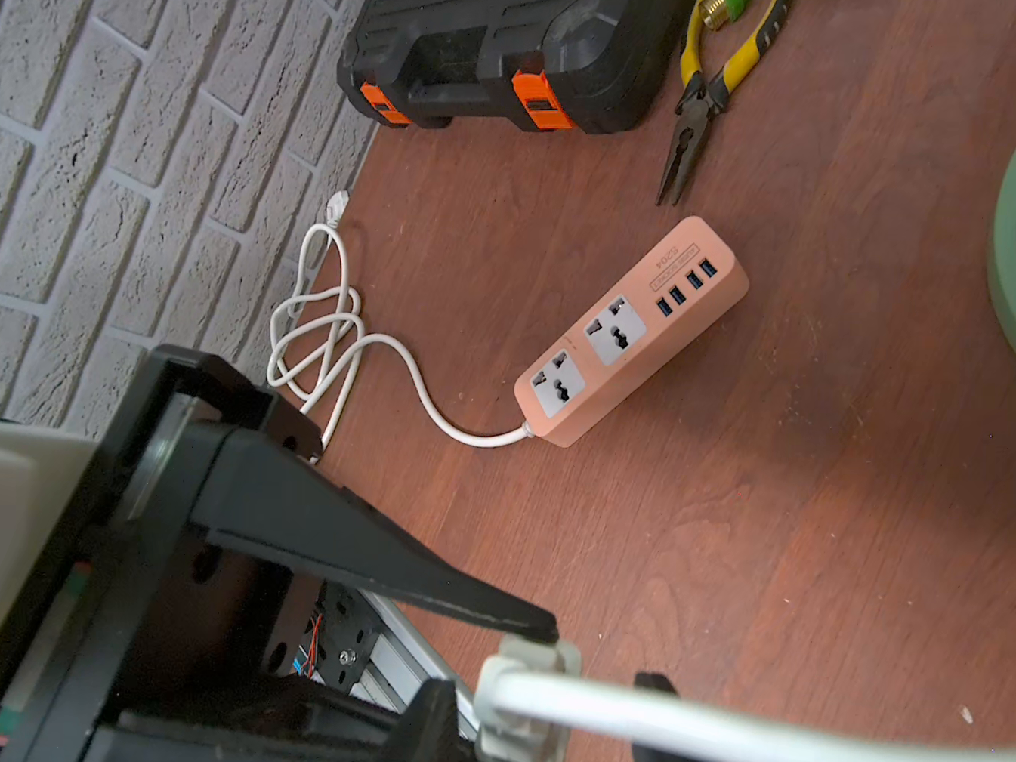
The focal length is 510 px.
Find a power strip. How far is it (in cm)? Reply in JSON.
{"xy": [685, 283], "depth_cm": 29.9}
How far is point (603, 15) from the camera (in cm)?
33.0
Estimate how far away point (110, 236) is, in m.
0.497
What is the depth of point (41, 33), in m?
0.427
